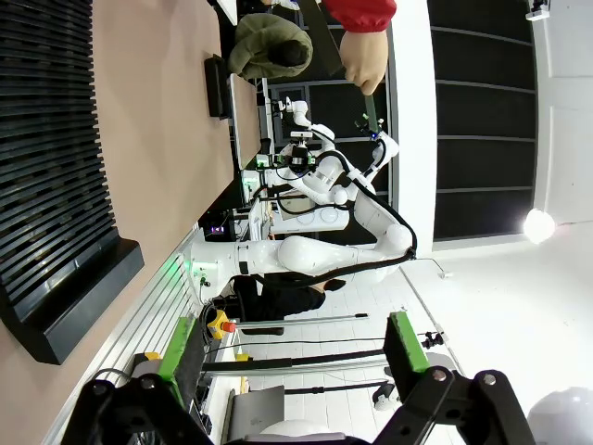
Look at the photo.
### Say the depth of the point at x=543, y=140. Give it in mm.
~4666 millimetres.

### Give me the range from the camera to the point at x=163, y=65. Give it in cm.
~53.2 centimetres.

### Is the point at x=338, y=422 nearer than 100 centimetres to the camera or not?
Nope.

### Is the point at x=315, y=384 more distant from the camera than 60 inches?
Yep.

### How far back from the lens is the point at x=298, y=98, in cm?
~483.3 centimetres.

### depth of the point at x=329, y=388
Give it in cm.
~152.8 centimetres.

